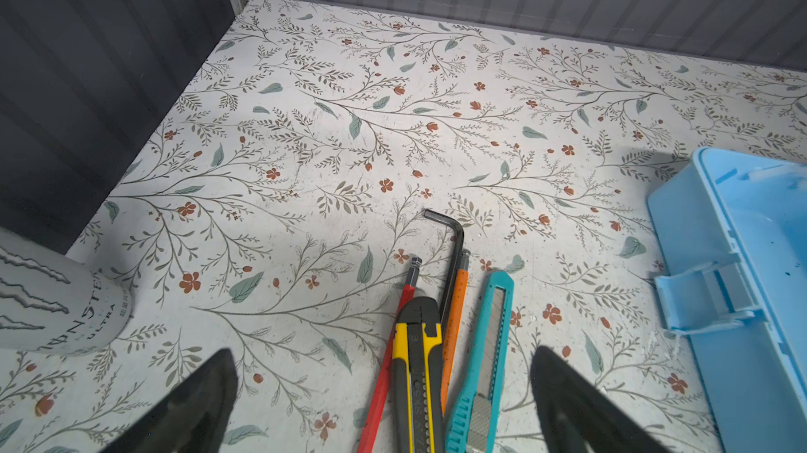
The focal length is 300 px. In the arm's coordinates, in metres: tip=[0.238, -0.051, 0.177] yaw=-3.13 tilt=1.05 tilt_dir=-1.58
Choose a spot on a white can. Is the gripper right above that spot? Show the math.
White can: at (34, 302)
Where the gripper would land: (371, 391)
Gap right in the picture ≈ -0.206 m
Gap up in the picture ≈ 0.041 m
Picture right, in the arm's axes = (cos(yaw), sin(yaw)) = (cos(-3.13), sin(-3.13)) = (-1.000, -0.012)
Picture up, in the arm's axes = (-sin(yaw), cos(yaw)) = (0.012, -1.000)
Move = gap right * picture right + gap up * picture up = -0.206 * (-1.000, -0.012) + 0.041 * (0.012, -1.000) = (0.206, -0.039) m
New position = tip + move = (0.238, -0.051) + (0.206, -0.039) = (0.444, -0.090) m
Length of the move = sqrt(0.206^2 + (-0.039)^2) = 0.210 m
Lined up (within 0.02 m)? 0.210 >= 0.02, so no
